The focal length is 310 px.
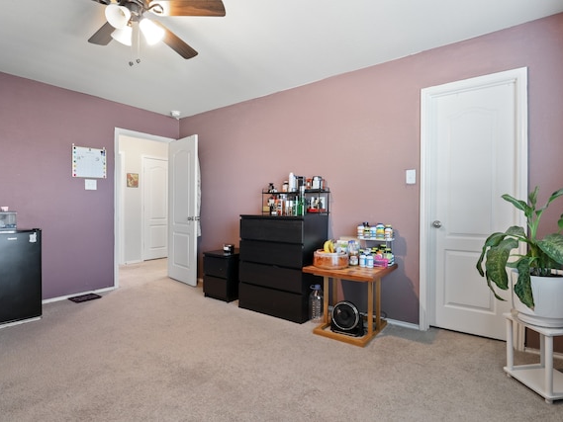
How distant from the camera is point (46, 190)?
139 inches

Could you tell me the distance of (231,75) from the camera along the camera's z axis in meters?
3.24

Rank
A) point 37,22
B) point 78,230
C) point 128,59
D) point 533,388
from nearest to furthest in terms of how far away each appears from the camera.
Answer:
point 533,388
point 37,22
point 128,59
point 78,230

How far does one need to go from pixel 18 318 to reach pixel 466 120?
4276 millimetres

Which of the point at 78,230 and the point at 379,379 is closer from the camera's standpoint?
the point at 379,379

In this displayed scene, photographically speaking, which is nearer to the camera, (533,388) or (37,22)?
(533,388)

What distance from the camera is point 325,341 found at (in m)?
2.48

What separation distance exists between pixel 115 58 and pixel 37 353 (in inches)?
99.1

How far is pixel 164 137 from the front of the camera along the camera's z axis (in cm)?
470

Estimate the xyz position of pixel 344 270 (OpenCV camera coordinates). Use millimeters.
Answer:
(531, 495, 2597)

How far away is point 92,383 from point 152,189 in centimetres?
499

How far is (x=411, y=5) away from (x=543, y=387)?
2480 mm

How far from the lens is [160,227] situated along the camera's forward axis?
653 centimetres

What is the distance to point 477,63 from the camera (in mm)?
2456

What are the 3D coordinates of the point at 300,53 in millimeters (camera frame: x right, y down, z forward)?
(168, -1386, 2750)

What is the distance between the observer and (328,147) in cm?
322

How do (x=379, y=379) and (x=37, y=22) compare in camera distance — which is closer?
(x=379, y=379)

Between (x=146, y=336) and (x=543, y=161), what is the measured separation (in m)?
3.31

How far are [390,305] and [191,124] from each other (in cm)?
370

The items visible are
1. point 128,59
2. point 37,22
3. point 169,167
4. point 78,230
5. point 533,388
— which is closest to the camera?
point 533,388

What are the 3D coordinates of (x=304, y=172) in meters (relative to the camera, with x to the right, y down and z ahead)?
(0.25, -0.42, 3.42)

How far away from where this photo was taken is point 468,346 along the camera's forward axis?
2.36 m

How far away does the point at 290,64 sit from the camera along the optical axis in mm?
2958
